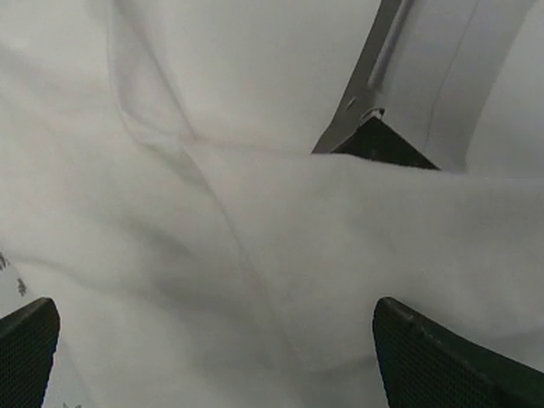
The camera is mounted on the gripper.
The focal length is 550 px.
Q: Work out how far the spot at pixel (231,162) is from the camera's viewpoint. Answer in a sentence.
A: The spot at pixel (231,162) sits about 18 centimeters away.
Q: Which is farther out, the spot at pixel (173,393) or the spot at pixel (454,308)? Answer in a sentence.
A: The farther one is the spot at pixel (173,393).
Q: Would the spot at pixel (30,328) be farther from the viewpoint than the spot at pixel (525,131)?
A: no
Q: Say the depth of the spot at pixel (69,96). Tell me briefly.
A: About 21 centimeters.
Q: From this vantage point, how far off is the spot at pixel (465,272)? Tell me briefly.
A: Maybe 15 centimeters.
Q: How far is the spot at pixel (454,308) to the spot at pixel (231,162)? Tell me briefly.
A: About 8 centimeters, straight-line.
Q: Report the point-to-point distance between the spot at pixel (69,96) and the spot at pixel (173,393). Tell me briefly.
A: approx 12 centimeters
